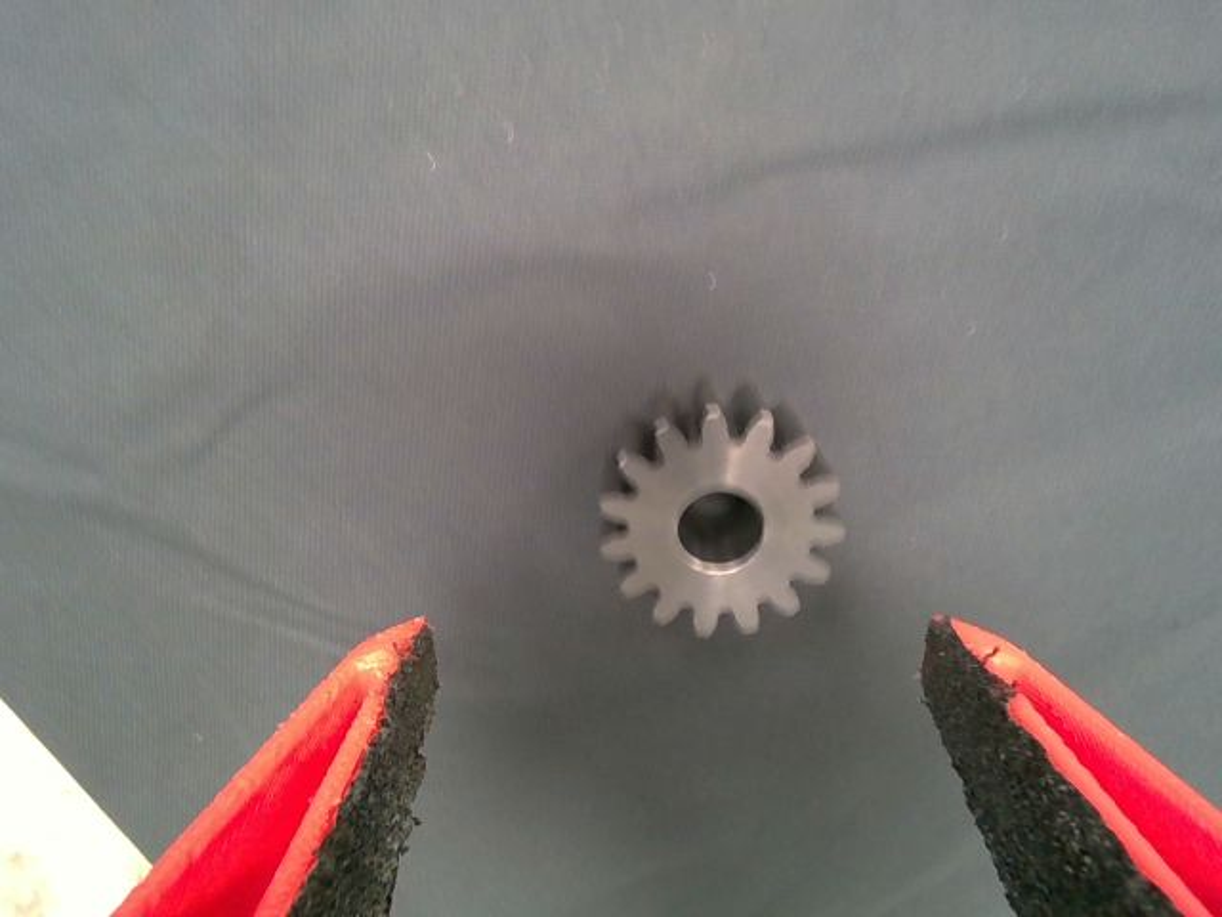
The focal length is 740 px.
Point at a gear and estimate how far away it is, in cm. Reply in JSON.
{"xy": [718, 524], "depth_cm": 13.3}
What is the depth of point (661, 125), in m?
0.125
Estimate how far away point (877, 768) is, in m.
0.170
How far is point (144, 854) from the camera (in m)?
0.185
